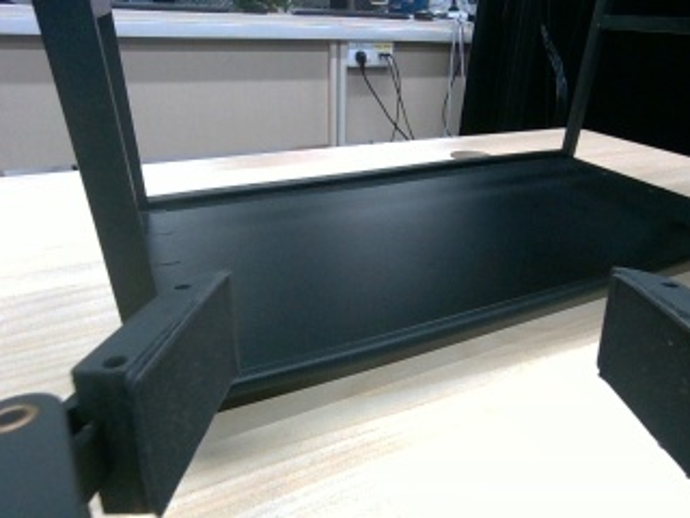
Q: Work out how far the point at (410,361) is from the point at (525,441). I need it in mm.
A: 54 millimeters
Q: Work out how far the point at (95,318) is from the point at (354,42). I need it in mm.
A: 1531 millimeters
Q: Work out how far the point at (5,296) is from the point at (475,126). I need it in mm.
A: 1591 millimeters
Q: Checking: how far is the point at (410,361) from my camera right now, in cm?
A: 19.4 centimeters
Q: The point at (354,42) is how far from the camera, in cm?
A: 154.9 centimeters
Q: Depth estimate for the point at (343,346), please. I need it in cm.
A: 17.7 centimeters
